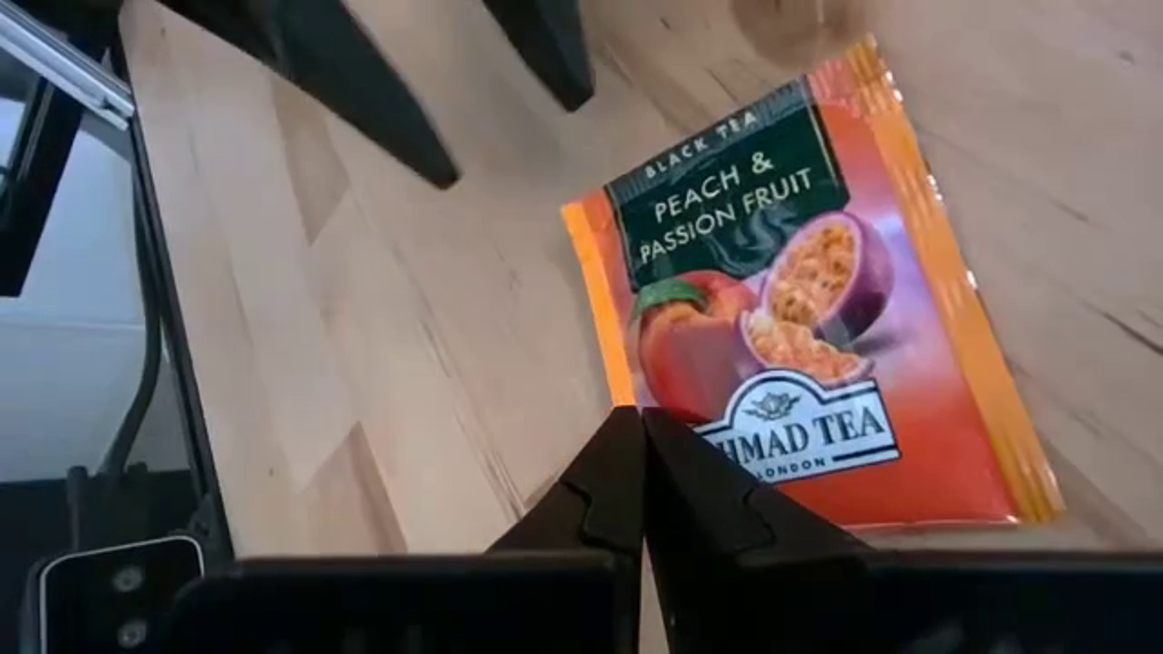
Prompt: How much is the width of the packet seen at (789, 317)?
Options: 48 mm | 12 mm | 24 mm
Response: 48 mm

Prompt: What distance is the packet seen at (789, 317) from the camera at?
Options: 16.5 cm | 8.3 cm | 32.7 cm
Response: 8.3 cm

